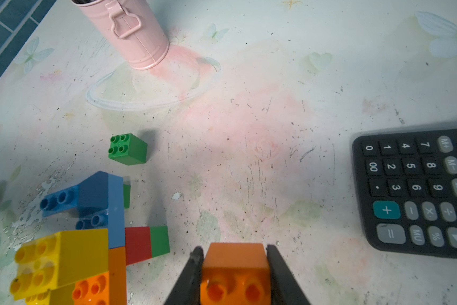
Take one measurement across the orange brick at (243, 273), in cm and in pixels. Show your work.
Real size ≈ 2.8 cm
Edge pixels: (201, 273), (270, 273)
Size in the image = 270 − 201 = 69 px
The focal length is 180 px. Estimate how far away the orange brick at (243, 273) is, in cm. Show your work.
Depth = focal length × real size / size in the image = 180 × 2.8 / 69 = 7.3 cm
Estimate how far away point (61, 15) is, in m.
0.50
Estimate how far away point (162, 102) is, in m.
0.32
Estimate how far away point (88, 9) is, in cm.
25.8
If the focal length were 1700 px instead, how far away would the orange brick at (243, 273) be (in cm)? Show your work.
Depth = focal length × real size / size in the image = 1700 × 2.8 / 69 = 69.0 cm
